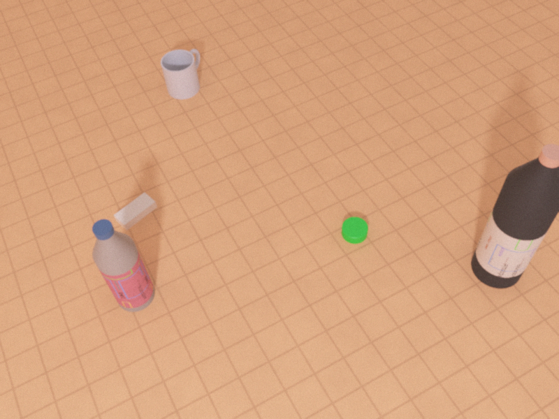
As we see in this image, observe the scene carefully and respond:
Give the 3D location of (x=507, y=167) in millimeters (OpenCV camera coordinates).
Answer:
(461, -86, 1200)

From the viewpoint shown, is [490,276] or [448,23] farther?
[448,23]

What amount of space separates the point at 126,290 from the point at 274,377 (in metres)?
0.282

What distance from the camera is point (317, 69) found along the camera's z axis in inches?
54.96

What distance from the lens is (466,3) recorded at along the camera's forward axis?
1.520m

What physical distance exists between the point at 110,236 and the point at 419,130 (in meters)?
0.702

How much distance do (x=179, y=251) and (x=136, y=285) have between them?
0.146m

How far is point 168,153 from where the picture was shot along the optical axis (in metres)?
1.260

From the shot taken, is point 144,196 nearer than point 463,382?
No

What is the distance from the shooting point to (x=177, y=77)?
1.303m

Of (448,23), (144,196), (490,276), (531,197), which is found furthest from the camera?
(448,23)

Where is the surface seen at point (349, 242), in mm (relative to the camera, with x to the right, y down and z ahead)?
(131, 62, 1107)

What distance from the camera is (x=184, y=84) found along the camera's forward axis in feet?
4.337

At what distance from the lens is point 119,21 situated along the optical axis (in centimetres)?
153.4

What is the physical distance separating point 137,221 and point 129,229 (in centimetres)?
2.1

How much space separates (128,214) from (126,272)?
0.229 m

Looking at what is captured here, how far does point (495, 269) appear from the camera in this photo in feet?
3.285

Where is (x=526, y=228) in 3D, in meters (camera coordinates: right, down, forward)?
(0.370, 0.028, 0.890)

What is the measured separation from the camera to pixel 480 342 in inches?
38.76

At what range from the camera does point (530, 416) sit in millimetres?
911

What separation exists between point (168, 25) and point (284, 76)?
0.359m

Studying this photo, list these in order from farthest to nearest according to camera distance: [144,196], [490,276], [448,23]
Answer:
[448,23], [144,196], [490,276]

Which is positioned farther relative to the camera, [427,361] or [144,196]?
[144,196]
